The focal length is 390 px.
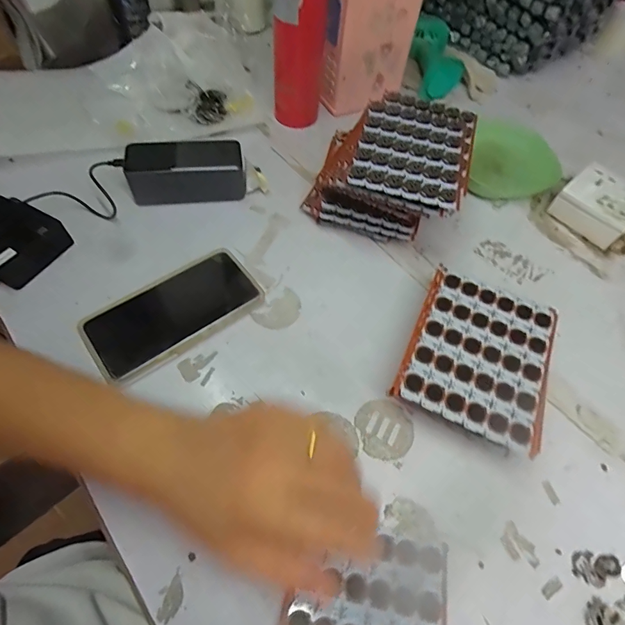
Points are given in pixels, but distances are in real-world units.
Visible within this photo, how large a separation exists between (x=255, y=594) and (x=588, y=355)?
39.0 cm

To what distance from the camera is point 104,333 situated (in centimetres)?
38.6

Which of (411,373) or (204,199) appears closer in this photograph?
(411,373)

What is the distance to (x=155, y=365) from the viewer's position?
0.366 m

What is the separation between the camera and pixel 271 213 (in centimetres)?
48.8

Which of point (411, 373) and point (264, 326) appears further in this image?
point (264, 326)

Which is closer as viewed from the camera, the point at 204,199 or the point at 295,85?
the point at 204,199

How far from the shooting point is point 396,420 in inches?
14.40

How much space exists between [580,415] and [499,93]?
551mm

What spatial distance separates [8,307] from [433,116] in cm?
51.1

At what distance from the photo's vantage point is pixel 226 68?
0.601 m

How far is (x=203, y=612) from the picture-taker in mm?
282

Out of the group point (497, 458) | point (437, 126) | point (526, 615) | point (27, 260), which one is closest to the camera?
point (526, 615)

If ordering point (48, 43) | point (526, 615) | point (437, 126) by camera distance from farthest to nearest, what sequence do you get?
point (48, 43), point (437, 126), point (526, 615)

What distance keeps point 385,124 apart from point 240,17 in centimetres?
37.1

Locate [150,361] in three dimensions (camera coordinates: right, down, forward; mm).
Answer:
(-149, 45, 361)

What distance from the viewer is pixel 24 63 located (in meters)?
0.616

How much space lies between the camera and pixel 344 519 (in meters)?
0.210

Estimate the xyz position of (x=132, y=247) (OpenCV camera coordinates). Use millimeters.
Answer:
(-216, -78, 472)

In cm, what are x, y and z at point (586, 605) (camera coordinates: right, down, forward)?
(21.0, 22.4, 30.2)

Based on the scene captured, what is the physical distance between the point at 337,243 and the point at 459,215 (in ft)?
0.563

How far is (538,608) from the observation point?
29.8 centimetres

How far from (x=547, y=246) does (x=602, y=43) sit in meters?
0.543
